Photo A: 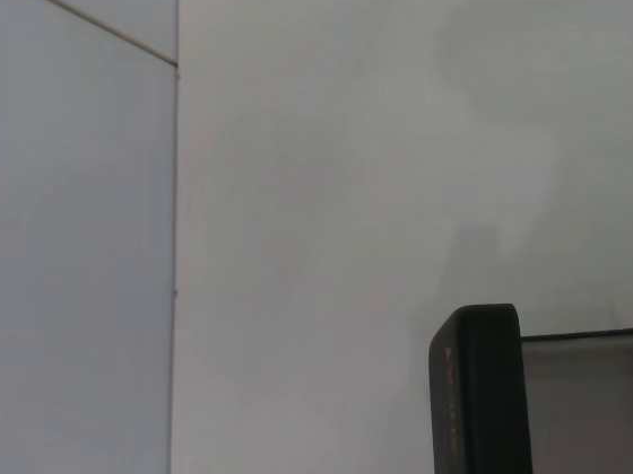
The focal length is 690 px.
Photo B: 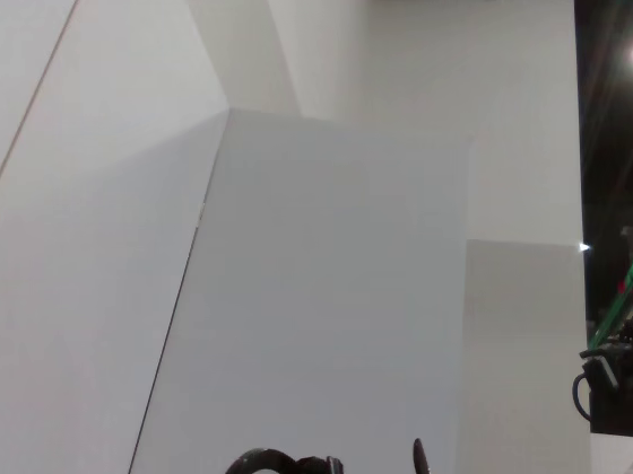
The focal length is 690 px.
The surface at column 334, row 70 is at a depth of 223.2 centimetres.
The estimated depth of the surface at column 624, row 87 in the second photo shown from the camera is 449.3 centimetres.
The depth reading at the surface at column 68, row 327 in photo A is 32.2 centimetres.
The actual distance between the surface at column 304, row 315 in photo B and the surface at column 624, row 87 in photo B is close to 422.3 centimetres.
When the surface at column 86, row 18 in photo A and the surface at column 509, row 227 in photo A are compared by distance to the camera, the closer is the surface at column 509, row 227 in photo A.
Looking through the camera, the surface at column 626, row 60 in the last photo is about 428.9 centimetres away.
